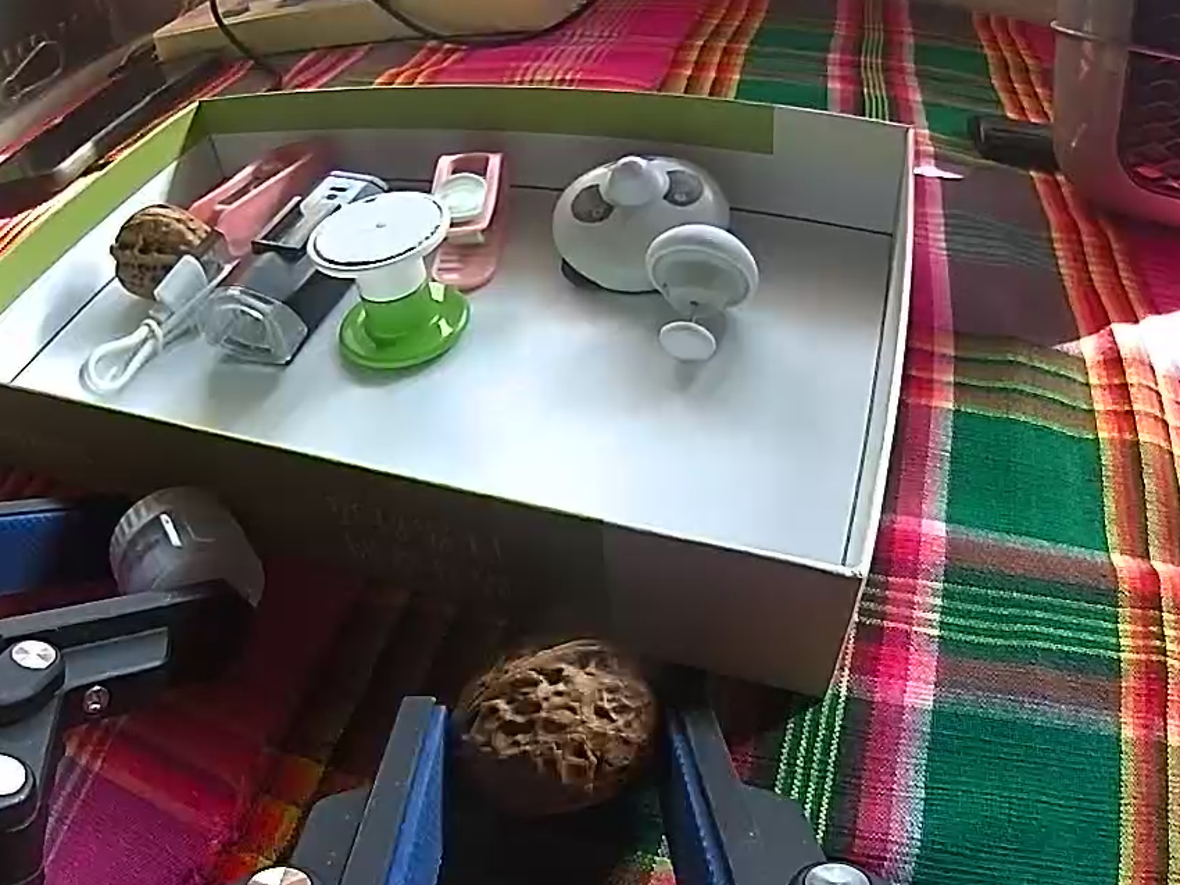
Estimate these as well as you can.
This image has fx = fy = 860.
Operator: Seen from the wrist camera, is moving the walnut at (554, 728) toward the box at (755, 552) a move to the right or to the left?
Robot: Right.
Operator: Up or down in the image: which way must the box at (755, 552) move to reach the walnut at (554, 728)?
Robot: Down.
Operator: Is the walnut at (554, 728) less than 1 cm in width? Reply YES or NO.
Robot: NO.
